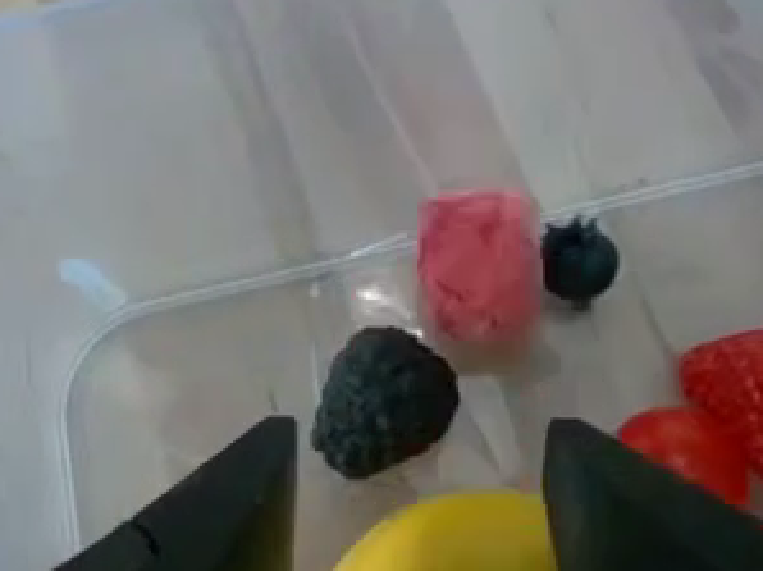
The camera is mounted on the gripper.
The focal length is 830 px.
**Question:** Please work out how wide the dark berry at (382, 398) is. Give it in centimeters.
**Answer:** 2.6

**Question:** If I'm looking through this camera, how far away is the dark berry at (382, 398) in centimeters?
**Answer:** 13.5

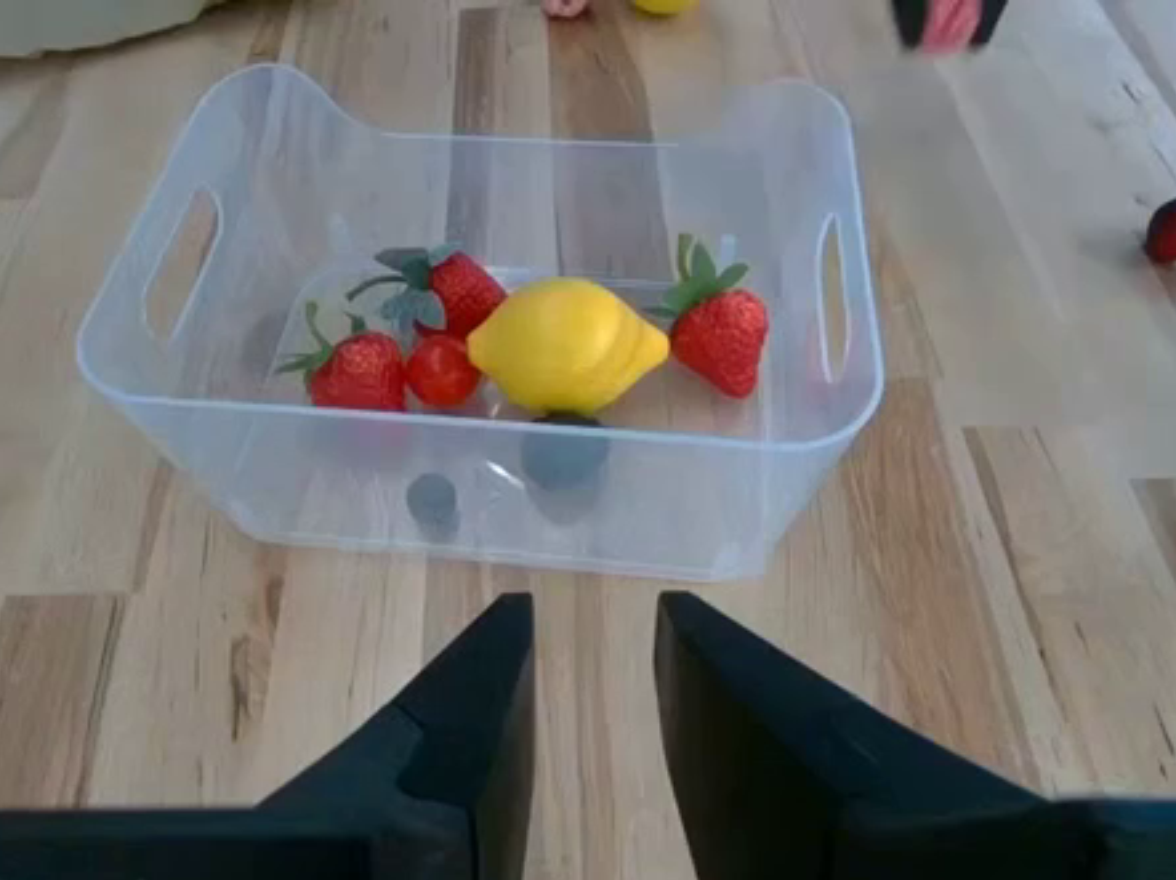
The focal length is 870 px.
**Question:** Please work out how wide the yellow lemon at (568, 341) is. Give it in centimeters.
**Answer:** 4.9

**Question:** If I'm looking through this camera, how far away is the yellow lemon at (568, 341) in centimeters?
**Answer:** 26.7

